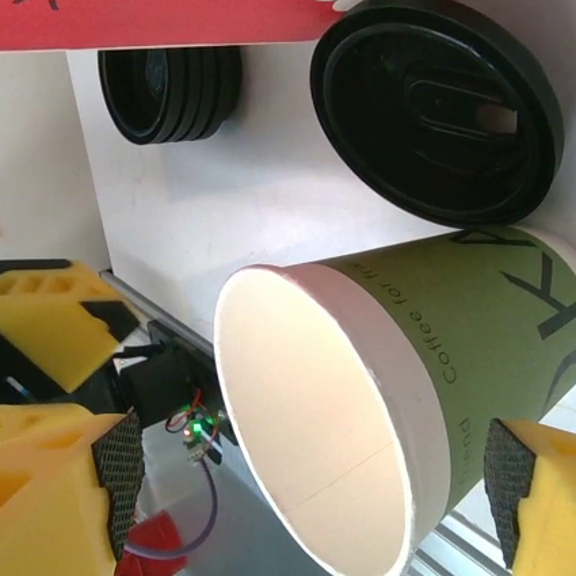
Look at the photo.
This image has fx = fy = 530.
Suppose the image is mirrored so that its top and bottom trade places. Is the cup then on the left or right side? right
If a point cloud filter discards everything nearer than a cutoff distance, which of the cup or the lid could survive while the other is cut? the lid
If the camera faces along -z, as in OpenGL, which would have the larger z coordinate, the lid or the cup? the cup
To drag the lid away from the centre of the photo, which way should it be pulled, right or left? right
